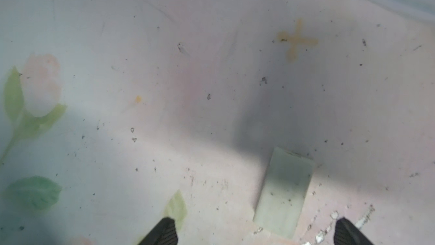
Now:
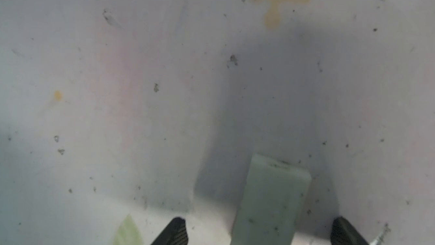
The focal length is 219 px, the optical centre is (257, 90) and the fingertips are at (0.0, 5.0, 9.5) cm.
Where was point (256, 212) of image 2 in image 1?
[276, 187]
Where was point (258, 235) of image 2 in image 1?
[277, 204]
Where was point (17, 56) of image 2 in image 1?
[113, 70]
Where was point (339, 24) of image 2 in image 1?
[336, 60]
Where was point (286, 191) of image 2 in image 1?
[298, 172]
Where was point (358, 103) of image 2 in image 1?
[350, 113]
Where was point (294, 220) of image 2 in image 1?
[303, 194]
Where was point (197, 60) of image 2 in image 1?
[239, 79]
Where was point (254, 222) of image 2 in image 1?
[274, 194]
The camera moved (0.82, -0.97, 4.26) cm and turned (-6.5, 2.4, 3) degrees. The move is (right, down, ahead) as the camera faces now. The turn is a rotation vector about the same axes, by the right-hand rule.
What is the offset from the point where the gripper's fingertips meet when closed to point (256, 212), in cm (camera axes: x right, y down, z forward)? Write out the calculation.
In image 1: (276, 187)
Lens distortion: small
Without the rotation = (276, 187) rotated by (6.5, -2.4, -3) degrees = (270, 158)
Disparity in y = 158 - 212 = -54 px
Pixels from centre = 158 - 90 = 68 px
Depth = (focal length × move down - pixels from centre × move ahead) / disparity = (219 × (-0.97) - 68 × 4.26) / (-54) = (-212.43 - 289.68) / (-54) = -502.11 / (-54) = 9.3 cm
Right of the camera ≈ 0.0 cm
Down from the camera ≈ 4.8 cm
Offset = (right, down, depth) - fingertips = (0.0, 4.8, 9.3) - (0.0, 5.0, 9.5) = (0.0, -0.2, -0.2) cm
Between the fingers? yes
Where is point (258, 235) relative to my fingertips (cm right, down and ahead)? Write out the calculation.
In image 1: (277, 204)
Lens distortion: small
Without the rotation = (277, 204) rotated by (6.5, -2.4, -3) degrees = (272, 173)
Disparity in y = 173 - 235 = -62 px
Pixels from centre = 173 - 90 = 83 px
Depth = (focal length × move down - pixels from centre × move ahead) / disparity = (219 × (-0.97) - 83 × 4.26) / (-62) = (-212.43 - 353.58) / (-62) = -566.01 / (-62) = 9.1 cm
Right of the camera ≈ 0.1 cm
Down from the camera ≈ 5.6 cm
Offset = (right, down, depth) - fingertips = (0.1, 5.6, 9.1) - (0.0, 5.0, 9.5) = (0.1, 0.6, -0.4) cm
Between the fingers? yes
